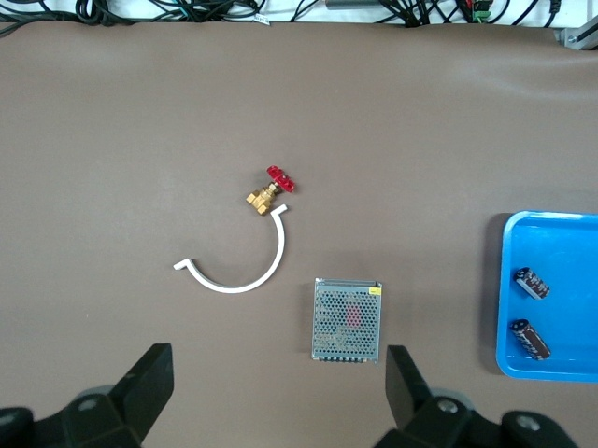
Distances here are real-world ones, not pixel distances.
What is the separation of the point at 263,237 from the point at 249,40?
321 mm

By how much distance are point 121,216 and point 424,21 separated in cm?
58.4

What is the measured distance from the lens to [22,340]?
0.578m

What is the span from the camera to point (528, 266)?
588 mm

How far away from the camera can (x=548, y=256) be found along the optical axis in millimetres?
588

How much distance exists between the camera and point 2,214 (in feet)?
1.895

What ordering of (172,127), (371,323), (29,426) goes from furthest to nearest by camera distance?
(172,127), (371,323), (29,426)

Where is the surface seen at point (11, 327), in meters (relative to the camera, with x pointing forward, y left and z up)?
(0.577, 0.467, -0.160)

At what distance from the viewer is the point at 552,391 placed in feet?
1.941

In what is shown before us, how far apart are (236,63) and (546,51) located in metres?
0.509

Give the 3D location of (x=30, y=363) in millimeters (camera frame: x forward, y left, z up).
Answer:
(578, 437, -218)

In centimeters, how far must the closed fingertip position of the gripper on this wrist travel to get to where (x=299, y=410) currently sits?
48.1

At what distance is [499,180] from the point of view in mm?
590

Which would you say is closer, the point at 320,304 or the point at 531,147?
the point at 320,304

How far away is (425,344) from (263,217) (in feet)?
1.104

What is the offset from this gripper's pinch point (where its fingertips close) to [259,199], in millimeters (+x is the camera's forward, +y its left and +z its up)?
(397, 56, 107)

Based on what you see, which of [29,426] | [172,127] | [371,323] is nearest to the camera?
[29,426]

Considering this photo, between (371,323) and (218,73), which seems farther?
(218,73)

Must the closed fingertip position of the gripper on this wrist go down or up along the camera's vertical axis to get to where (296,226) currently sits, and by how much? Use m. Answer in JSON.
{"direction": "up", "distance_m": 0.065}

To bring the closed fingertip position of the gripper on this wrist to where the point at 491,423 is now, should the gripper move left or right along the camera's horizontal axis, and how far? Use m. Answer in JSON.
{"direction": "right", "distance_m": 0.066}

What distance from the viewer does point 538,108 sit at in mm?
592

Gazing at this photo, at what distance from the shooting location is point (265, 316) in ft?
1.915

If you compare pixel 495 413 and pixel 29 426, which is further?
pixel 495 413

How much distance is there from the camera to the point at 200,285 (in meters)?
0.583

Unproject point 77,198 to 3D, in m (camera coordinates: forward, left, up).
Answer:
(0.580, 0.363, 0.048)

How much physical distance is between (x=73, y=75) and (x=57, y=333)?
0.419m

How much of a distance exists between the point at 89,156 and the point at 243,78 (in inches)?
10.98
